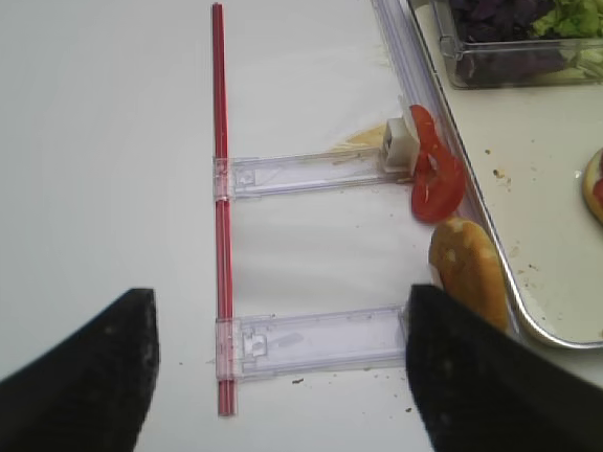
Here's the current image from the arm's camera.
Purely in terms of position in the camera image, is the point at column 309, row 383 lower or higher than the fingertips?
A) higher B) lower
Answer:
B) lower
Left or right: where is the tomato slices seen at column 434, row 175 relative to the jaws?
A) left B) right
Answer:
B) right
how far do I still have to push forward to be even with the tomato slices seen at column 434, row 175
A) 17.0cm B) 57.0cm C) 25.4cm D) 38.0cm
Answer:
C) 25.4cm
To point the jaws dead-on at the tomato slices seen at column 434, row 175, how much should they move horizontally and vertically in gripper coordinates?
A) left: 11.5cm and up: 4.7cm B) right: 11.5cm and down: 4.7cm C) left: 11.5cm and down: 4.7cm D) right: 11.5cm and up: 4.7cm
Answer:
B) right: 11.5cm and down: 4.7cm
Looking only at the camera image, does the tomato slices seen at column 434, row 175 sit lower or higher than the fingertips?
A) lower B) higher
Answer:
B) higher
